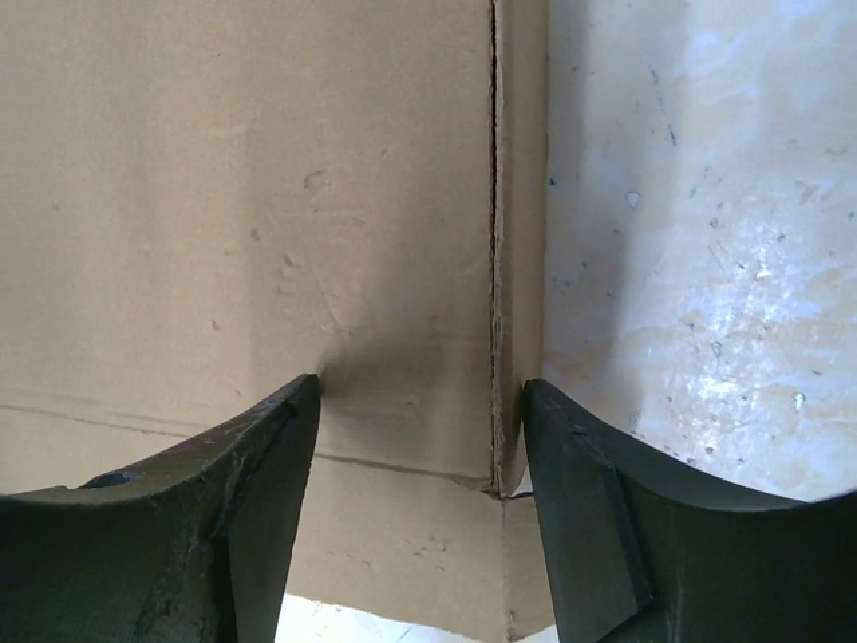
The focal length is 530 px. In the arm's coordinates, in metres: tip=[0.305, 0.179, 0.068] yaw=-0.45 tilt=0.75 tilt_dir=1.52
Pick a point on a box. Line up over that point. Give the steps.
Box: pixel (263, 193)
Spot straight below the gripper: (415, 397)
Gap right in the image ≈ -0.046 m
Gap up in the image ≈ 0.057 m
Image right, in the arm's axes = (cos(yaw), sin(yaw)) = (cos(-0.45), sin(-0.45)) = (0.900, -0.435)
Image up, in the arm's axes = (-sin(yaw), cos(yaw)) = (0.435, 0.900)
Move = gap right × image right + gap up × image up = -0.046 × (0.900, -0.435) + 0.057 × (0.435, 0.900) = (-0.017, 0.071) m
New position = tip + move = (0.305, 0.179) + (-0.017, 0.071) = (0.288, 0.250) m
Length of the move = √((-0.017)² + 0.071²) = 0.073 m
Already lined up (within 0.02 m)? 0.073 ≥ 0.02, so no
